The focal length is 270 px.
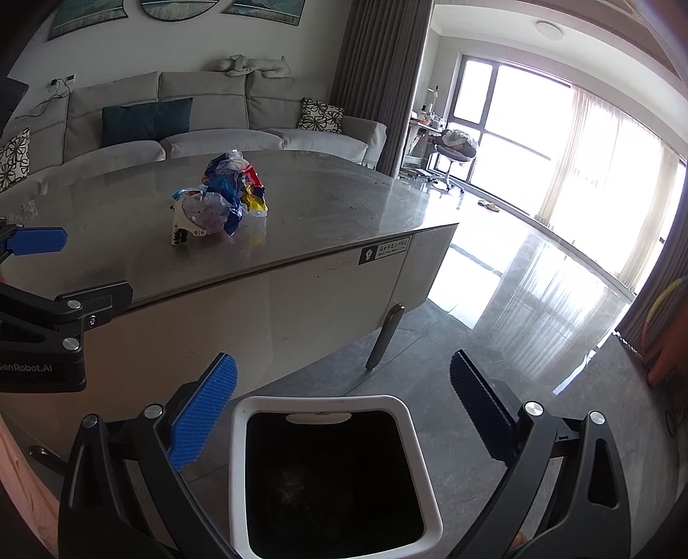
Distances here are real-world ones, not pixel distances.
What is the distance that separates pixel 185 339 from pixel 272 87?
7.555 feet

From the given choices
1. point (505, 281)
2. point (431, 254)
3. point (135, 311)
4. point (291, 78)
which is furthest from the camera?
point (291, 78)

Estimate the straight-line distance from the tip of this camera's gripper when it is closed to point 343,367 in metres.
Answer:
0.59

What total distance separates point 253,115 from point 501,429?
2313 mm

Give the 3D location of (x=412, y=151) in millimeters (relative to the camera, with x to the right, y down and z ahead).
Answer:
(1004, -1958, 3495)

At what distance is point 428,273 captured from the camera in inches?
24.03

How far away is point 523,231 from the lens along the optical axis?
2472 mm

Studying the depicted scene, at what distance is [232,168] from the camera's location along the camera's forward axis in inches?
10.91

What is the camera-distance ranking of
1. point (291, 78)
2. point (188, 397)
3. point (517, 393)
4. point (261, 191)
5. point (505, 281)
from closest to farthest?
1. point (188, 397)
2. point (261, 191)
3. point (517, 393)
4. point (505, 281)
5. point (291, 78)

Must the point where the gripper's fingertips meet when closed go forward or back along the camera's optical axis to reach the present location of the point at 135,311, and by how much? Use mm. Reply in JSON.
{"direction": "forward", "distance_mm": 65}

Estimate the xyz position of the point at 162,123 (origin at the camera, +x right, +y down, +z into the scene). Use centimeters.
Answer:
(-118.4, -103.6, 117.3)

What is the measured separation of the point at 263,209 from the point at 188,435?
0.31 meters

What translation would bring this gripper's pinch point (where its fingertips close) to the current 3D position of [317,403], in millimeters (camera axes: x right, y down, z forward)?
(-33, 104, 157)

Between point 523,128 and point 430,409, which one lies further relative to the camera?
point 523,128

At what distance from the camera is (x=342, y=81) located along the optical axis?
2.22m

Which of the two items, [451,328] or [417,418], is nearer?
[417,418]

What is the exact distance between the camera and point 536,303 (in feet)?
3.96

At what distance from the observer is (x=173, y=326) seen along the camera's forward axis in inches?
9.30

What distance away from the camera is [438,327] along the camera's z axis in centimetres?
90.2

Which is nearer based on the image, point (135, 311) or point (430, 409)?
point (135, 311)

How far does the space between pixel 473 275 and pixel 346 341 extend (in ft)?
3.42

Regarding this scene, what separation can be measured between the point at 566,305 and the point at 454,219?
142.1cm

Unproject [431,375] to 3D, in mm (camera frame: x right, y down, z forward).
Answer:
(253, 267, 711)

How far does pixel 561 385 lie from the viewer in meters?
0.71

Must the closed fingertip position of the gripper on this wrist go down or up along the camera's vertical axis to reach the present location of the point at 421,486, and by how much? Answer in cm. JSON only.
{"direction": "down", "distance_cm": 18.3}

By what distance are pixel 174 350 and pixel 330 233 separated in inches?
10.01

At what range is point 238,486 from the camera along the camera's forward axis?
18.6 centimetres
